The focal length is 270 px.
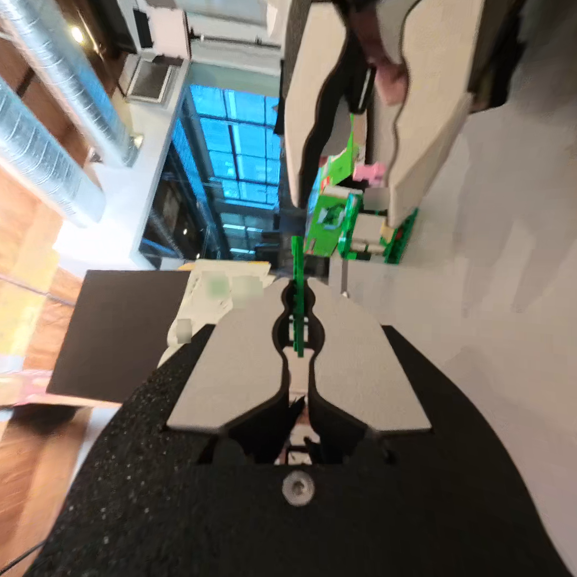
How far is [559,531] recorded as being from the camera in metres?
0.104

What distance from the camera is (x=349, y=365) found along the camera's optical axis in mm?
78

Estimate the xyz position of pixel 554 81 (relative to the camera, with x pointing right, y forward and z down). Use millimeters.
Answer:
(137, 140, -105)

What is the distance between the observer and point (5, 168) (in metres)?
2.152

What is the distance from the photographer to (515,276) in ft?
0.476

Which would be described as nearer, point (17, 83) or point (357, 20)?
point (357, 20)

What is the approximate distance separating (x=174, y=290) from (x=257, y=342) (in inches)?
21.69

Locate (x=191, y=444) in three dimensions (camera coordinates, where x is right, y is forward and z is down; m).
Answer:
(-0.021, 0.059, 0.035)

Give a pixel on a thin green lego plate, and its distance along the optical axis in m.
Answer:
(298,292), 0.127 m

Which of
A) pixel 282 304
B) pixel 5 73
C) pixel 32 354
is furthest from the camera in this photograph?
pixel 32 354

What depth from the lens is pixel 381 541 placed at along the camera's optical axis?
0.134 ft

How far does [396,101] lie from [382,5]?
4.8cm

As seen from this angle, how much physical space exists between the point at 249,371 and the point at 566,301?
142 mm

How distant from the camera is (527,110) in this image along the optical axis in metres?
0.154

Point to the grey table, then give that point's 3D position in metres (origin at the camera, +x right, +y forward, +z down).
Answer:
(496, 292), at (0.123, 0.156, 0.003)

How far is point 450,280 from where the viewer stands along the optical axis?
0.201 meters

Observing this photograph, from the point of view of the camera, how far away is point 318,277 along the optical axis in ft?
12.663

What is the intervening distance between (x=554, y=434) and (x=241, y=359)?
0.464 ft

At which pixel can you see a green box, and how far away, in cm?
(325, 218), 56.1 cm

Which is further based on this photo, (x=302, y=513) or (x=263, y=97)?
(x=263, y=97)
